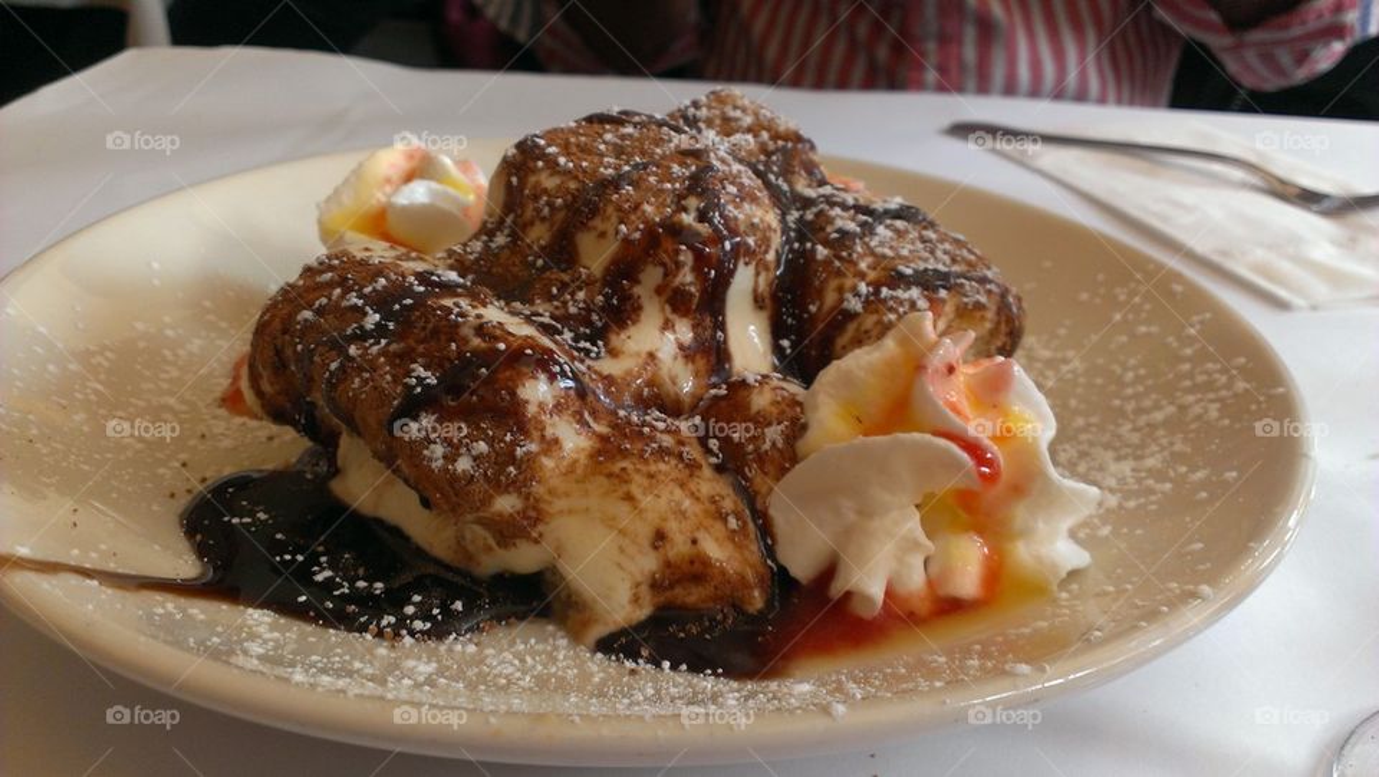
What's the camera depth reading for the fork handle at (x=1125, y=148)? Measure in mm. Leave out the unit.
505

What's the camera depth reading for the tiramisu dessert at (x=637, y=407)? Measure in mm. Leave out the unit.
300

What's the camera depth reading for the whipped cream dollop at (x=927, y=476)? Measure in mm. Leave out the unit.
287

